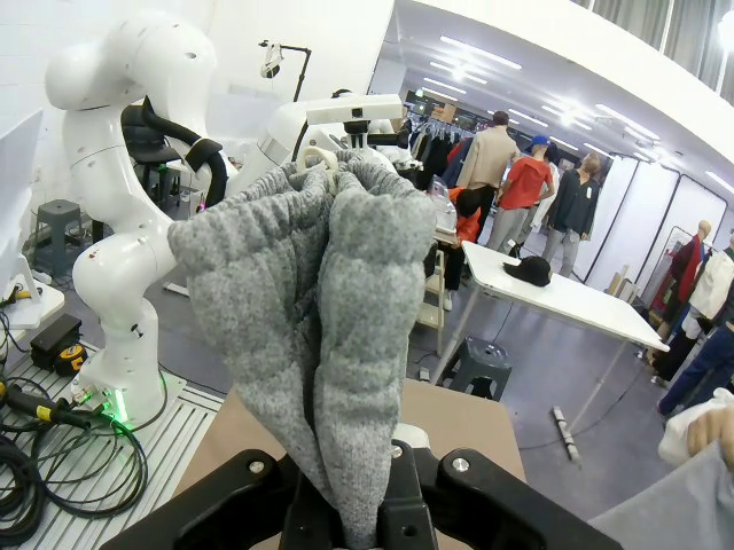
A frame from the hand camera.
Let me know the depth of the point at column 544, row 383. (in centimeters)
278.8 cm

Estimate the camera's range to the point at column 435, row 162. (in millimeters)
3820 mm

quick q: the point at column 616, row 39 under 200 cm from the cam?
no

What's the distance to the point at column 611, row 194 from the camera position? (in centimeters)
539.8 cm

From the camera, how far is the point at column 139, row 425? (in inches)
28.1 in

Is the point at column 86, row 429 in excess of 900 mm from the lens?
no

